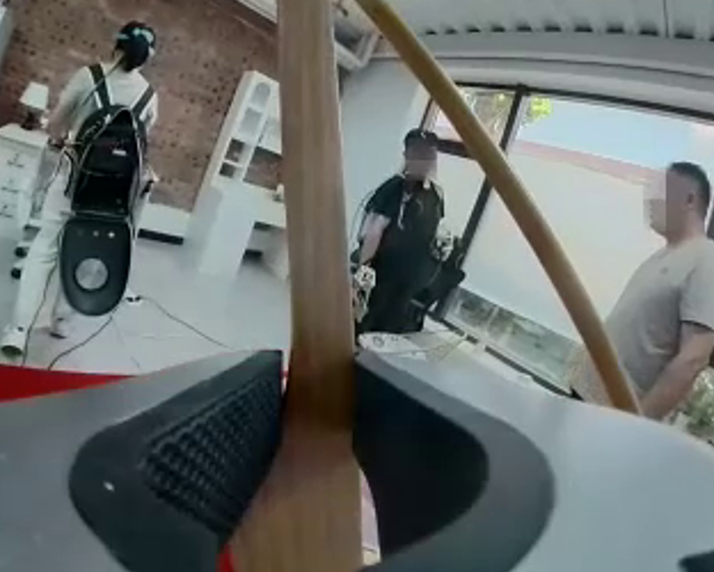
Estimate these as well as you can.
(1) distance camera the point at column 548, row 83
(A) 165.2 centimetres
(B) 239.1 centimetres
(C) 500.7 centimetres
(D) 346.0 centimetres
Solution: (B) 239.1 centimetres
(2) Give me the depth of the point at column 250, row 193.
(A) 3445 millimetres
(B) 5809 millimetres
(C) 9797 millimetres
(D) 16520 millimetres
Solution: (A) 3445 millimetres
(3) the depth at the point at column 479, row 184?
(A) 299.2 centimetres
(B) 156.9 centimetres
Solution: (A) 299.2 centimetres
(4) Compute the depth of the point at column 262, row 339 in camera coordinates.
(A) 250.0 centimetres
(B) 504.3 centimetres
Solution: (A) 250.0 centimetres
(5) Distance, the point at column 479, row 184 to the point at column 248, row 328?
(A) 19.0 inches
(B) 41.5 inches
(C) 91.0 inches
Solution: (C) 91.0 inches
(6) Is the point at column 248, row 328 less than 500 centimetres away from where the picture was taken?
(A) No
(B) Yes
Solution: (B) Yes
